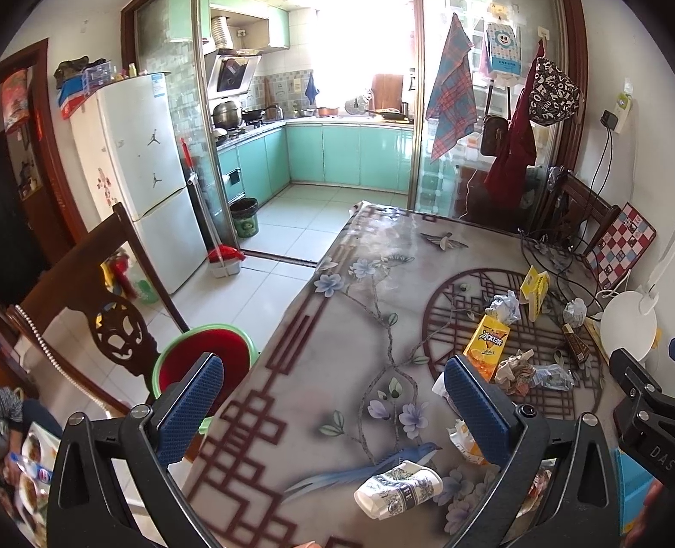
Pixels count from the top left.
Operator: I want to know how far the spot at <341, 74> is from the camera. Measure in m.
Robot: Approx. 2.493 m.
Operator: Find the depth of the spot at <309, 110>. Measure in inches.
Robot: Approx. 109.1 in.
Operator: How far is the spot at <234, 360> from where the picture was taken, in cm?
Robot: Approx. 58.8 cm.
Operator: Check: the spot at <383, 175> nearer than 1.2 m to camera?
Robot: No.
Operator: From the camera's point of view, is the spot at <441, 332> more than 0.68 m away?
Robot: No.
